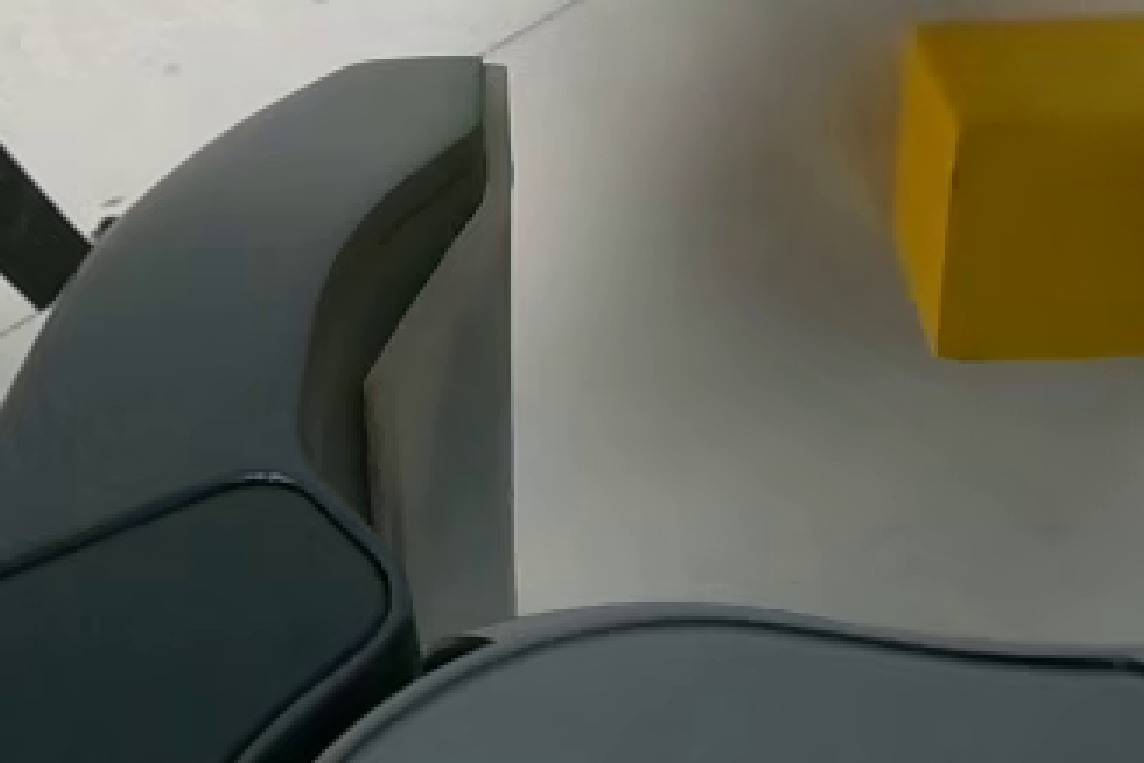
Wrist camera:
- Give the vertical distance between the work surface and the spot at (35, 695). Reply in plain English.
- Its height is 17.5 cm.
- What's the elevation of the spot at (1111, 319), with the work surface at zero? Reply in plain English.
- It's 4.2 cm up.
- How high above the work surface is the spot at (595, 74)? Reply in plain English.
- It's 0.0 cm up.
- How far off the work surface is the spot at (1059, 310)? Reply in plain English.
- Its height is 4.2 cm.
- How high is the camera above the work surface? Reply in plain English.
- The camera is at 22.1 cm.
